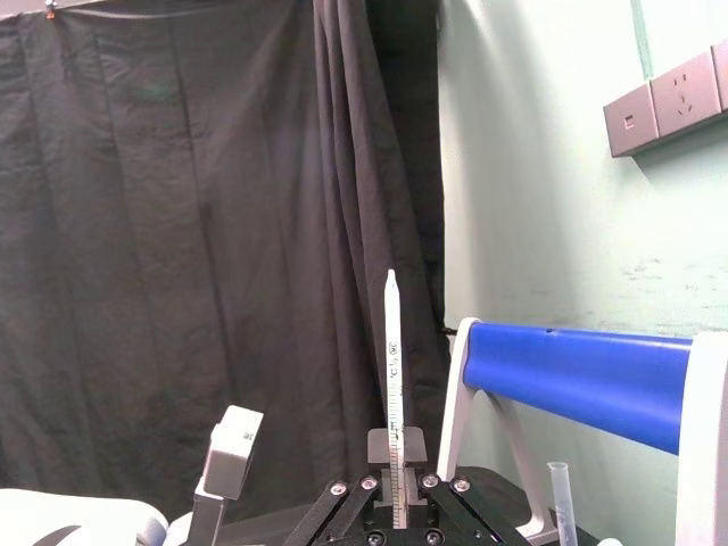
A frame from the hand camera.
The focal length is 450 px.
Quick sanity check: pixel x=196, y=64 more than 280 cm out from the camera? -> No.
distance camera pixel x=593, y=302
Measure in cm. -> 84.4
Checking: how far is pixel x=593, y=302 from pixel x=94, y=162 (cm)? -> 123.7
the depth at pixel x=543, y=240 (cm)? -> 95.8
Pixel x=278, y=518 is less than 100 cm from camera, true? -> Yes.
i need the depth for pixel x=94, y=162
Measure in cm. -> 116.4
